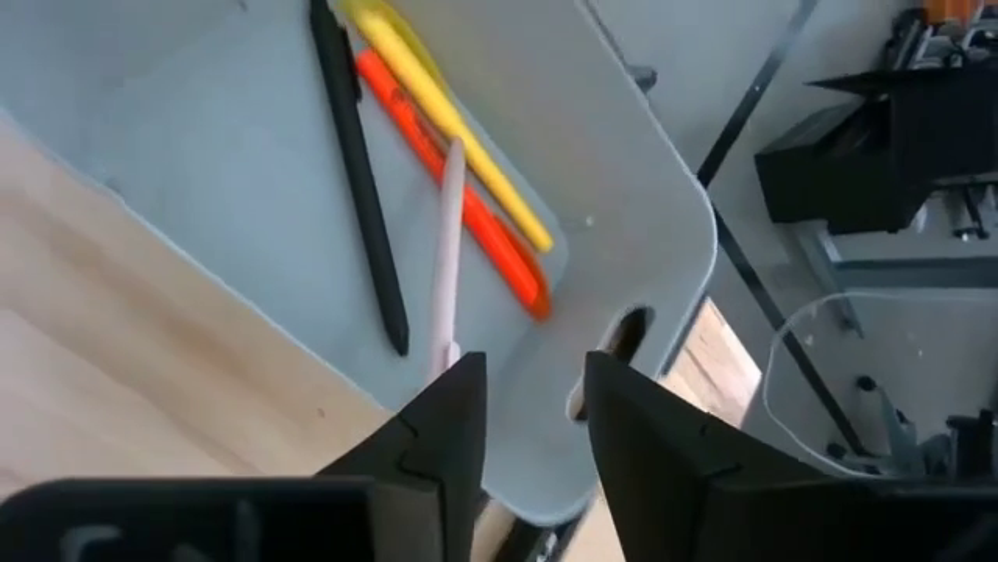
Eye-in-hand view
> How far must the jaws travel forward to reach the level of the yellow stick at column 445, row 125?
13.1 cm
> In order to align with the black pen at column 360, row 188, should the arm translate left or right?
left
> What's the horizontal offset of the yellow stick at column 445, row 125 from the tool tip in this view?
left 3.2 cm
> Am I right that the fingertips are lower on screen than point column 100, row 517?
no
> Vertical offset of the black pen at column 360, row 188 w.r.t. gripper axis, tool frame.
up 2.2 cm
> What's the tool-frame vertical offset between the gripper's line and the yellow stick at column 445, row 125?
up 4.4 cm
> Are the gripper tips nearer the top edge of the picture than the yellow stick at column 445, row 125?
no
